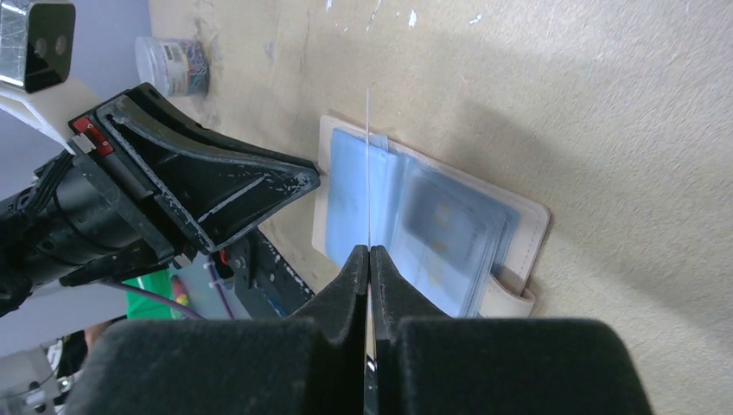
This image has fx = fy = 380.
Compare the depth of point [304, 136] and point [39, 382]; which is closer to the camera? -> point [304, 136]
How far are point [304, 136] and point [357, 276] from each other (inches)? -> 7.8
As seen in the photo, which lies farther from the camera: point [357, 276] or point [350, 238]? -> point [350, 238]
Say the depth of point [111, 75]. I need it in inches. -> 21.7
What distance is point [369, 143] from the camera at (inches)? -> 8.7
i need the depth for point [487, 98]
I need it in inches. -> 6.4
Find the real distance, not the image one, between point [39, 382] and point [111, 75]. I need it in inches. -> 37.0
